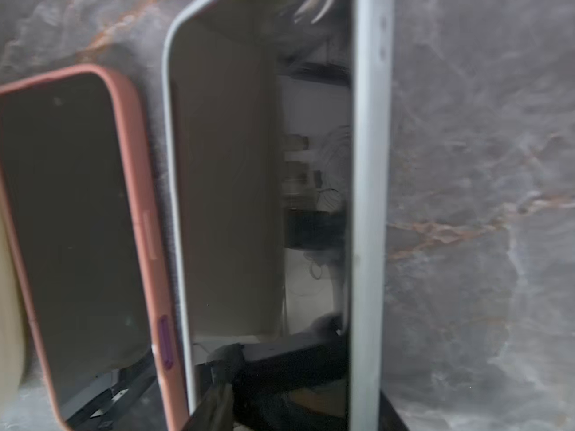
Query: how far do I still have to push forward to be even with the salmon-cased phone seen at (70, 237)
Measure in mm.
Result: 45 mm.
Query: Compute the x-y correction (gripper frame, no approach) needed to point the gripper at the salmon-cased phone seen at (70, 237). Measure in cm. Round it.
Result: Left 9 cm; up 3 cm.
